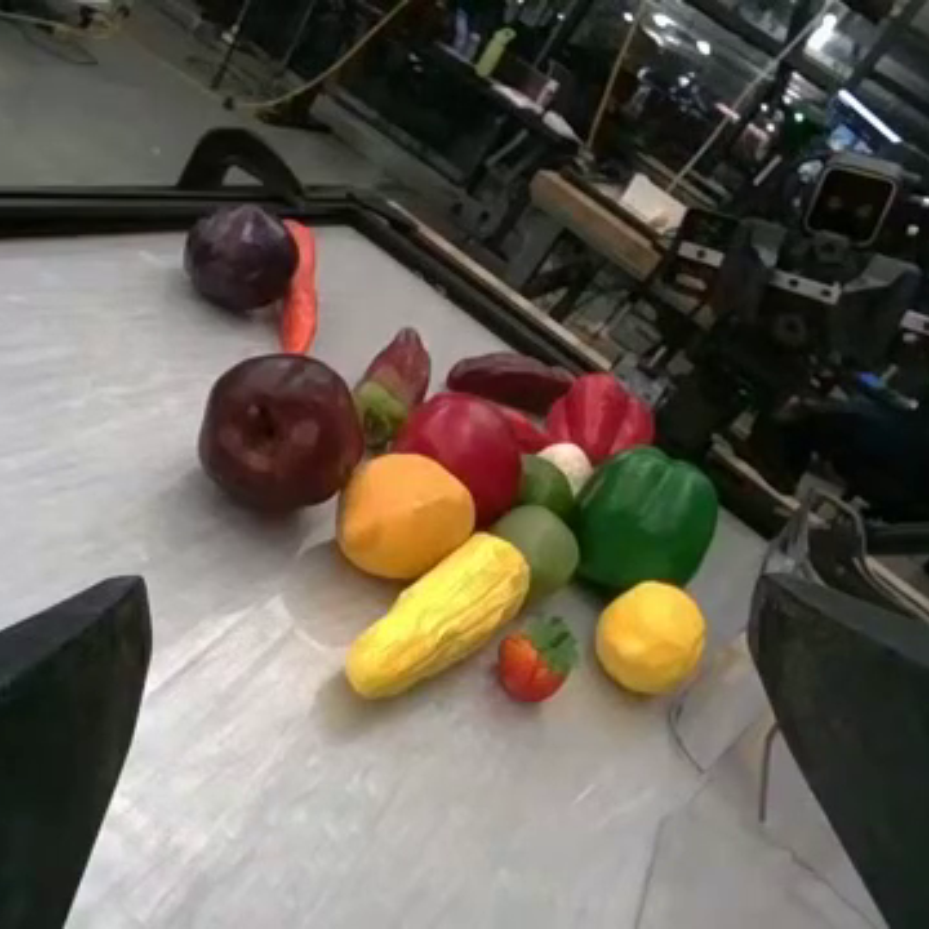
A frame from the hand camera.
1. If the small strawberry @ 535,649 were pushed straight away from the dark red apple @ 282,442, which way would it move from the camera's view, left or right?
Right.
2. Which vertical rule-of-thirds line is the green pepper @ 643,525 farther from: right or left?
Left.
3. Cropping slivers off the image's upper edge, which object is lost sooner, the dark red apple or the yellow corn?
The dark red apple.
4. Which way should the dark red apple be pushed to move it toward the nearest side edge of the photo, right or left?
Left.
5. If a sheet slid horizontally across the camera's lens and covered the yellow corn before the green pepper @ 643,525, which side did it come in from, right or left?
Left.
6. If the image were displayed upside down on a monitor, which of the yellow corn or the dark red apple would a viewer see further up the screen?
The yellow corn.
